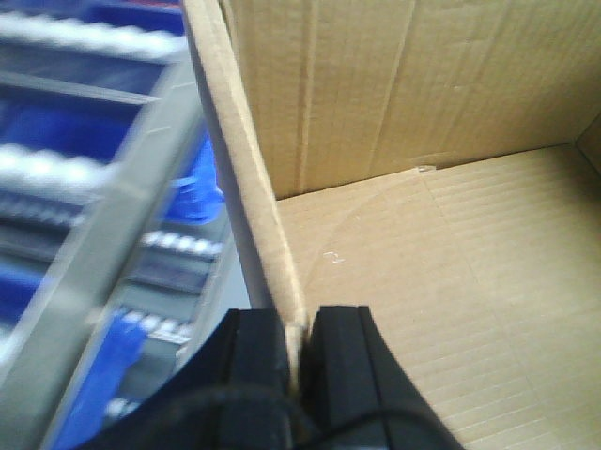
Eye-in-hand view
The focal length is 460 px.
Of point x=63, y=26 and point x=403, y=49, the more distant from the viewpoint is point x=63, y=26.
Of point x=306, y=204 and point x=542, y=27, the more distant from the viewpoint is point x=306, y=204.
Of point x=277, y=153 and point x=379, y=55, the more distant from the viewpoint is point x=277, y=153.
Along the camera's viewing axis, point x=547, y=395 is 27.7 cm out.
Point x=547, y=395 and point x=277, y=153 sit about 22.1 cm from each other.
